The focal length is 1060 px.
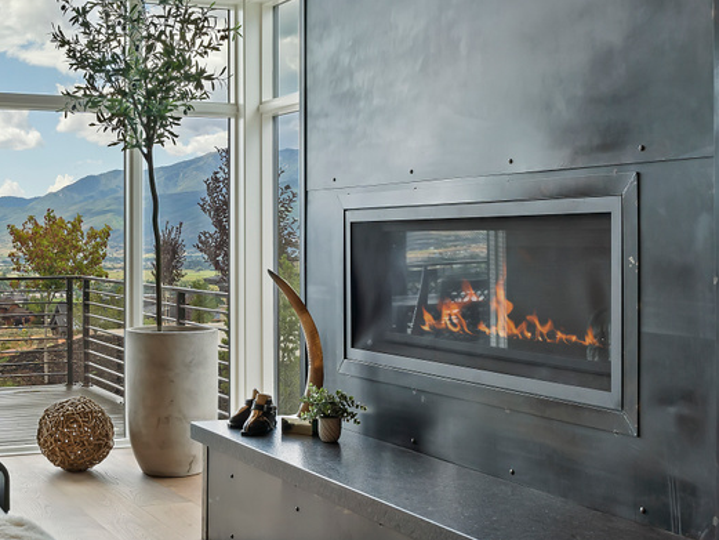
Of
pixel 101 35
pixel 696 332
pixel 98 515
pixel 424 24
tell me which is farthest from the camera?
pixel 101 35

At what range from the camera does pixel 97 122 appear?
17.6 feet

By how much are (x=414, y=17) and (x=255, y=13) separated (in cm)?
269

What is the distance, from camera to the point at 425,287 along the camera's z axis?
11.7 ft

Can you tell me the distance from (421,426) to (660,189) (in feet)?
4.07

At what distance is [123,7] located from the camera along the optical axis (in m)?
5.18

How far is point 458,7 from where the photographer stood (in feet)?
10.7

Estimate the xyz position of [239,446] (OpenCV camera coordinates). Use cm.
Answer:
(-42, 61, 368)

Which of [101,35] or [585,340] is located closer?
[585,340]

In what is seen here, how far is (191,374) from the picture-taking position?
5137mm

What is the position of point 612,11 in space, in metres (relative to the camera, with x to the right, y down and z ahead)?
(0.63, -0.65, 2.69)

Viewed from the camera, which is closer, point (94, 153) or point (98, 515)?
point (98, 515)

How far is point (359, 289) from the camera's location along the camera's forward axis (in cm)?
386

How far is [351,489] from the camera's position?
302cm

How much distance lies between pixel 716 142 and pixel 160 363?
330 centimetres

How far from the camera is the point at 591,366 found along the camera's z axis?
111 inches

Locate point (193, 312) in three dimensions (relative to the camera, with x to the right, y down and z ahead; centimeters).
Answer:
(-94, 24, 595)

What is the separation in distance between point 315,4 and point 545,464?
2053 mm

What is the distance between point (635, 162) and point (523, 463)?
2.96 ft

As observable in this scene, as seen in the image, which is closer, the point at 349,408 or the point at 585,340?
the point at 585,340

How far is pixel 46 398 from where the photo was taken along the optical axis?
18.2 feet

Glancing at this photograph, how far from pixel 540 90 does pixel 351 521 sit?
4.39 feet

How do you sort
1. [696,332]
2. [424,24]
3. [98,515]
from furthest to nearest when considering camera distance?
[98,515] > [424,24] > [696,332]
